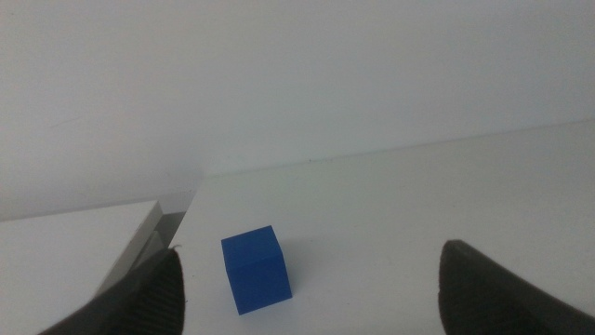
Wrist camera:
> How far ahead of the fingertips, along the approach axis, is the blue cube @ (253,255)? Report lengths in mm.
213 millimeters
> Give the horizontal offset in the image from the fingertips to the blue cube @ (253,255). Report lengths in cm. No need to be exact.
4 centimeters left
